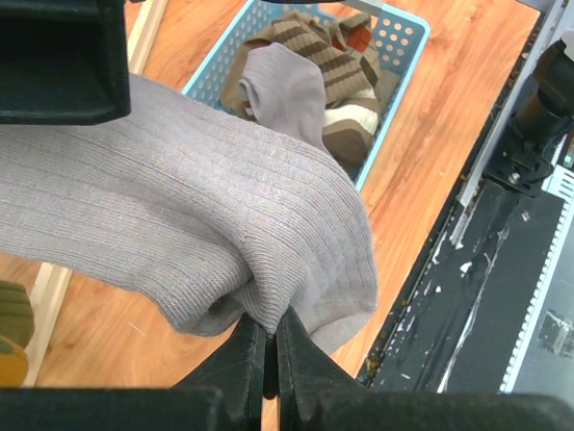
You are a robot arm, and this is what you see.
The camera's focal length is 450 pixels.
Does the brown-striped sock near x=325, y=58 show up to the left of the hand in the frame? no
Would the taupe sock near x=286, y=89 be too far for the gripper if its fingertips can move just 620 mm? no
